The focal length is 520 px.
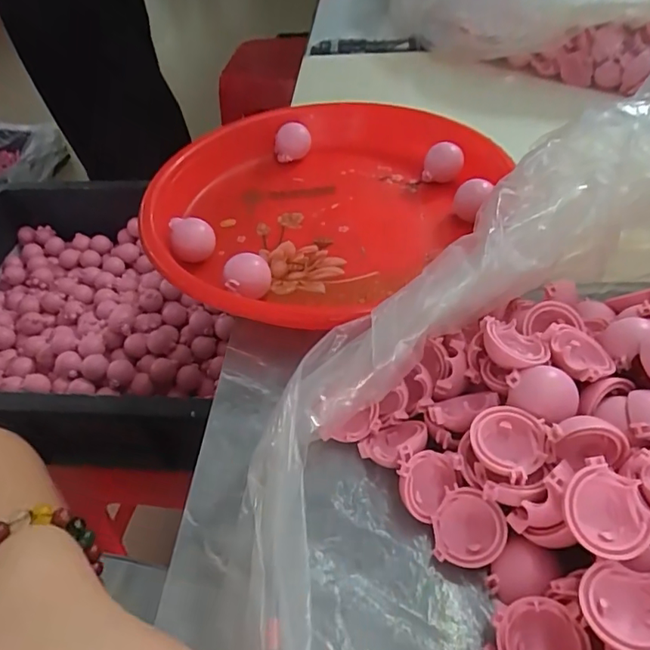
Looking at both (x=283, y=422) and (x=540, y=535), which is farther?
(x=283, y=422)

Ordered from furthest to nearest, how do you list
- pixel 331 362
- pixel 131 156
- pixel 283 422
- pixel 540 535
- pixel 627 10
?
pixel 131 156 > pixel 627 10 > pixel 331 362 > pixel 283 422 > pixel 540 535

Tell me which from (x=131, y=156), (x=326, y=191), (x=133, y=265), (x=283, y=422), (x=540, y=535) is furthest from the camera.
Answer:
(x=131, y=156)

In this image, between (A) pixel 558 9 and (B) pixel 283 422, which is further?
(A) pixel 558 9

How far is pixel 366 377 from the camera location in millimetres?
234

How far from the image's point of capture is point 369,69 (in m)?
0.59

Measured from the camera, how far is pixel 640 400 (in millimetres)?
217

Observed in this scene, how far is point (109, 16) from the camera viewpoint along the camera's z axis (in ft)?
3.13

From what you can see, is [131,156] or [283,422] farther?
[131,156]

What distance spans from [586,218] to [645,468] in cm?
13.0

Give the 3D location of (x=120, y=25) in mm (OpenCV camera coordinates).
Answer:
(-378, -554, 963)

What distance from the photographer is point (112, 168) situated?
1.12m

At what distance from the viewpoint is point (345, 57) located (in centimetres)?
58.6

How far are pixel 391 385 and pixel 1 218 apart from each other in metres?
0.76

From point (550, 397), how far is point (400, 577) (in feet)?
0.32

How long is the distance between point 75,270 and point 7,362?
0.17 meters

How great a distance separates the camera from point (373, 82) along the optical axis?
624 millimetres

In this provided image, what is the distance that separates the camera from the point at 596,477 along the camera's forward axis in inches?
7.20

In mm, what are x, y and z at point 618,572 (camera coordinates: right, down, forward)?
(98, 83, 174)

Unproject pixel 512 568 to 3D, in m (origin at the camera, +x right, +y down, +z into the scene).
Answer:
(0.073, 0.095, 0.202)

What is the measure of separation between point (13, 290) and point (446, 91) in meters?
0.64

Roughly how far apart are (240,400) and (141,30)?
3.468 feet

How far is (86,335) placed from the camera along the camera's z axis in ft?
2.01
